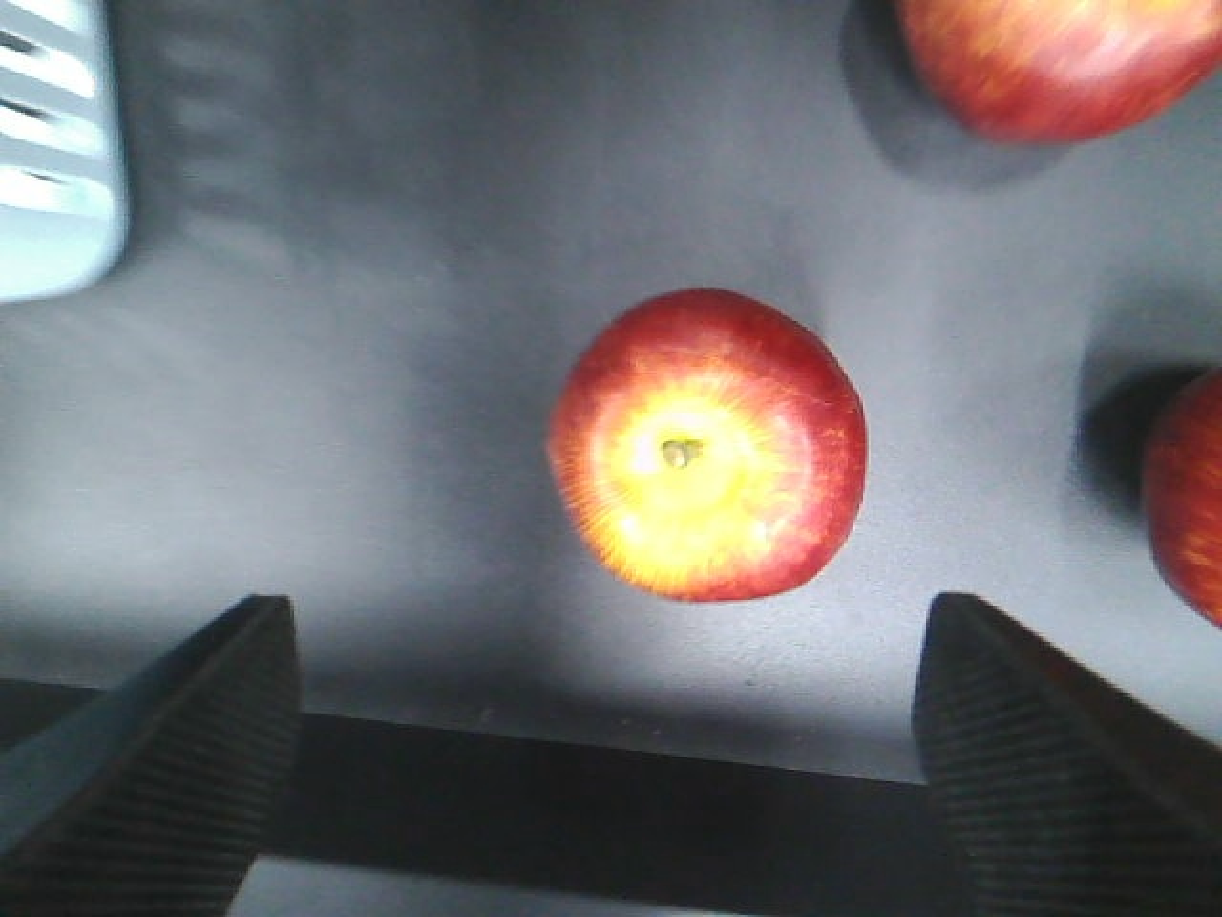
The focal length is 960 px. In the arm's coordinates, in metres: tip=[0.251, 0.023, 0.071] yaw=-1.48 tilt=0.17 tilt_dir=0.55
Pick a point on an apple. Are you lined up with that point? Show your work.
Apple: at (707, 438)
Spot straight below the gripper: (636, 495)
Gap right in the picture: about 0.014 m
Gap up in the picture: about 0.013 m
Picture right, in the arm's axes = (cos(yaw), sin(yaw)) = (cos(-1.48), sin(-1.48)) = (0.091, -0.996)
Picture up, in the arm's axes = (-sin(yaw), cos(yaw)) = (0.996, 0.091)
Move = gap right * picture right + gap up * picture up = 0.014 * (0.091, -0.996) + 0.013 * (0.996, 0.091) = (0.014, -0.013) m
Goal = tip + move = (0.251, 0.023) + (0.014, -0.013) = (0.265, 0.010) m
Distance to move = sqrt(0.014^2 + (-0.013)^2) = 0.019 m
Lined up (within 0.02 m)? 0.019 < 0.02, so yes
